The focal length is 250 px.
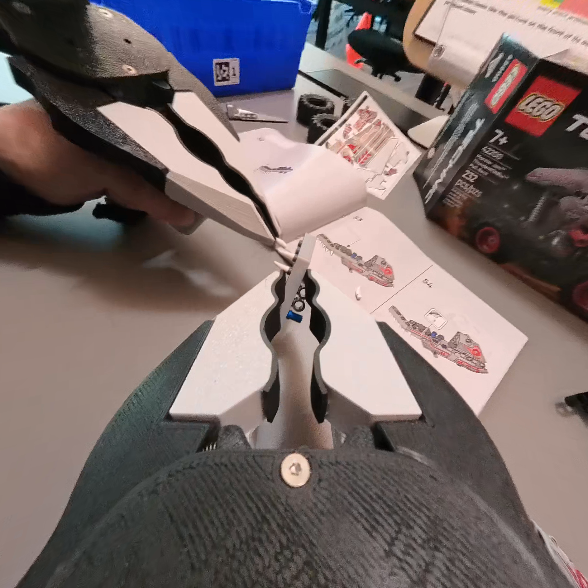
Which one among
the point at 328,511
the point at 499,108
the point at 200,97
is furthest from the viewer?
the point at 499,108

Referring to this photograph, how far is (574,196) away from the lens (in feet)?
0.650

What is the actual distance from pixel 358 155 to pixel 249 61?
221mm

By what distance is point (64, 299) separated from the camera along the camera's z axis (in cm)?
17.4

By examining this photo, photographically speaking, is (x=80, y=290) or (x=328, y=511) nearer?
(x=328, y=511)

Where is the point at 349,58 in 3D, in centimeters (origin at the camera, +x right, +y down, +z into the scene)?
(47.8, -199.8, 213.9)

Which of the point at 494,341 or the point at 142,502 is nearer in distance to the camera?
the point at 142,502

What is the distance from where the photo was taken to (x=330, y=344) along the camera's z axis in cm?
8.4

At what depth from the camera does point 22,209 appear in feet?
0.581

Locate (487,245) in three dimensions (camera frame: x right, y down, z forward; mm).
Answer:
(202, -50, 260)

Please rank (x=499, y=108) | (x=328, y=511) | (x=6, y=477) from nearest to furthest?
(x=328, y=511) < (x=6, y=477) < (x=499, y=108)

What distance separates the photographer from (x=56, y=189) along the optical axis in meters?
0.158

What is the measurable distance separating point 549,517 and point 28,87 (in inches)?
13.66

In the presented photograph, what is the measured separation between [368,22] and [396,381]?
138.00 inches

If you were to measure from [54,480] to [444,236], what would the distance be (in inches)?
14.08

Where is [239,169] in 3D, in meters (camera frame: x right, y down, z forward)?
(-0.032, -0.073, 0.148)

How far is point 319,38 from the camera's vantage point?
1922mm

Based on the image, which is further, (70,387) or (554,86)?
(554,86)

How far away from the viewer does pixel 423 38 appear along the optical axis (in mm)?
318

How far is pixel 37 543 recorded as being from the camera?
4.35 inches

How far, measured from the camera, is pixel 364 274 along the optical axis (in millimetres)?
226

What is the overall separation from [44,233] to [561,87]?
40.0 cm

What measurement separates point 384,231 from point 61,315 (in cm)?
27.5
